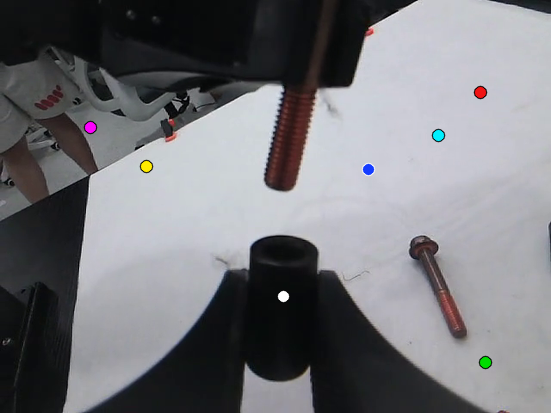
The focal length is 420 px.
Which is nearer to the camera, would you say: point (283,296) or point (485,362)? Point (283,296)
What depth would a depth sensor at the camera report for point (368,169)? Roughly 15.9in
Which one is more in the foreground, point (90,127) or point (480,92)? Point (480,92)
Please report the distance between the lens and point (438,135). Roughly 15.9in
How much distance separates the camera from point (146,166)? Roughly 23.0in
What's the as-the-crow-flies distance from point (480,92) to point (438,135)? Roughly 2.9in
